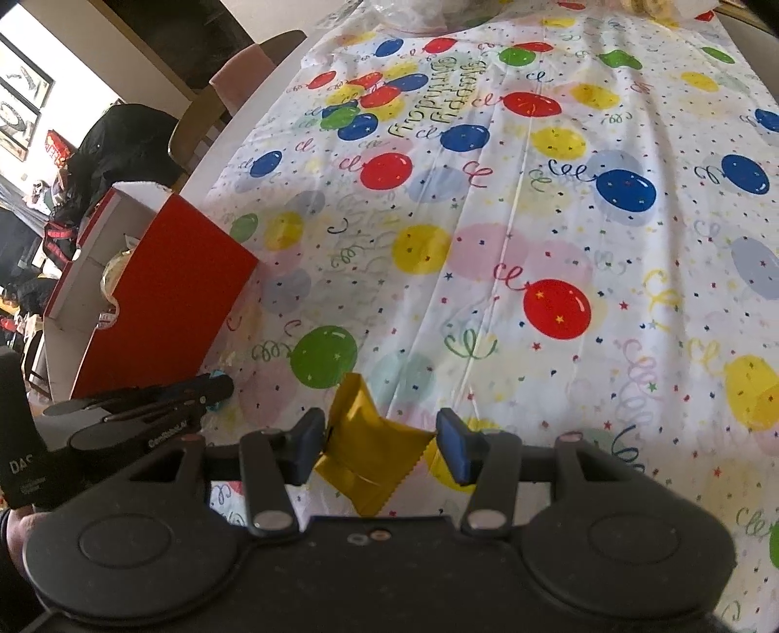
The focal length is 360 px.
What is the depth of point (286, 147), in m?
0.38
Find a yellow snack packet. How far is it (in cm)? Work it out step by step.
Pixel: (369, 454)
Endpoints: (328, 420), (403, 478)
Apparent size = sqrt((403 - 328)^2 + (478 - 420)^2) = 95 px
Real size ≈ 3.9 cm
Distance = focal length * real size / apparent size = 360 * 3.9 / 95 = 14.8 cm
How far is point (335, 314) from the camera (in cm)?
25.3
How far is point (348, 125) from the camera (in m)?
0.34
